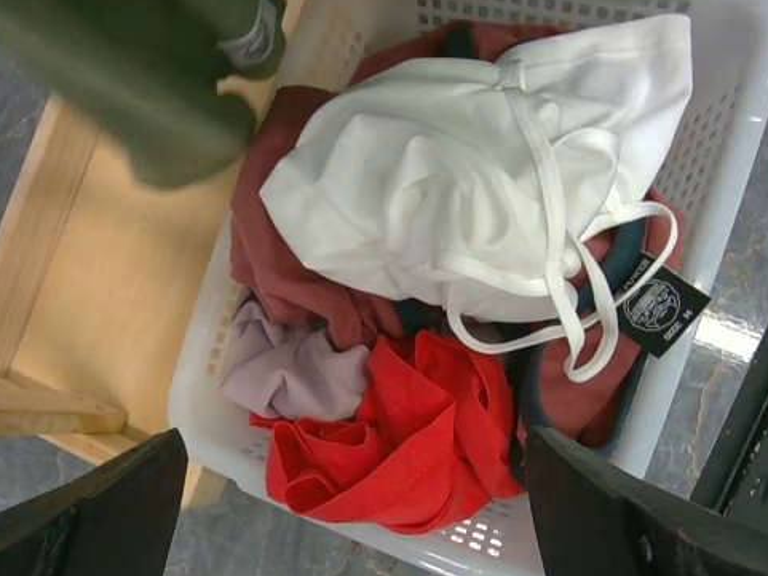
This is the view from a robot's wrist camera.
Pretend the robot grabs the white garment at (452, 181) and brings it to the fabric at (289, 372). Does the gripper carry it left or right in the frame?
left
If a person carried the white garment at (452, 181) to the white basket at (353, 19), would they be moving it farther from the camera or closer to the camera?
farther
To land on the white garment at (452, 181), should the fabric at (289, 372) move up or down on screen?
up
